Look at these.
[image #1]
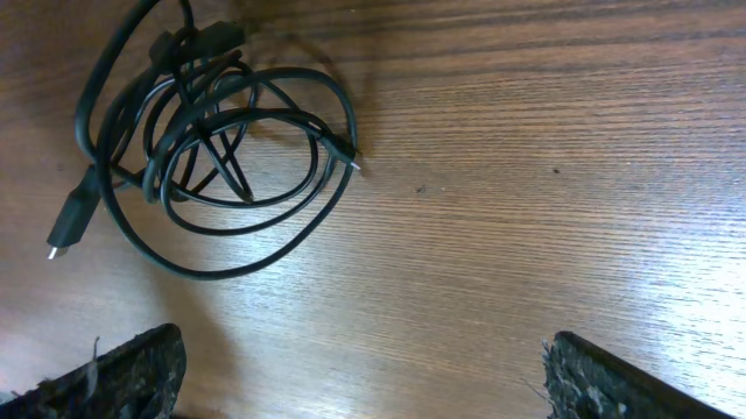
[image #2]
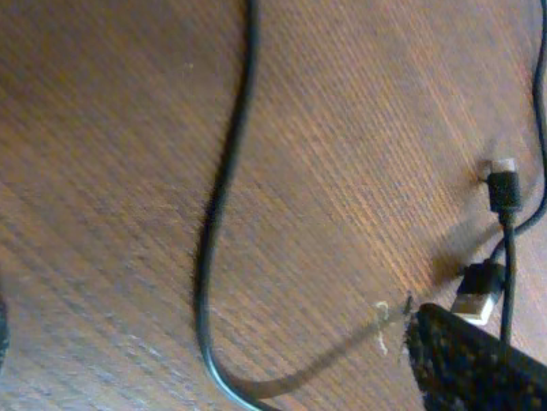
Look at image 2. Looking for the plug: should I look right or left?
right
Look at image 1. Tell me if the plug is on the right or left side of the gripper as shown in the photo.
left
